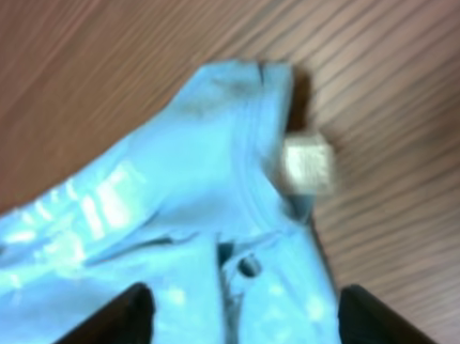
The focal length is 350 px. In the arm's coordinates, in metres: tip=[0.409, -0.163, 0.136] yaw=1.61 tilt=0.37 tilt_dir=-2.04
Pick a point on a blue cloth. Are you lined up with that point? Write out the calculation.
Blue cloth: at (175, 198)
Spot straight below the gripper: (315, 180)
Error right in the picture ≈ -0.093 m
Error up in the picture ≈ -0.017 m
Picture right, in the arm's axes = (cos(yaw), sin(yaw)) = (cos(1.61), sin(1.61)) = (-0.039, 0.999)
Picture up, in the arm's axes = (-sin(yaw), cos(yaw)) = (-0.999, -0.039)
Move = error right · picture right + error up · picture up = -0.093 · (-0.039, 0.999) + (-0.017) · (-0.999, -0.039) = (0.021, -0.092) m
New position = tip + move = (0.409, -0.163) + (0.021, -0.092) = (0.430, -0.255) m
Distance to move = √(0.021² + (-0.092)²) = 0.094 m
Lined up (within 0.02 m)? 0.094 ≥ 0.02, so no
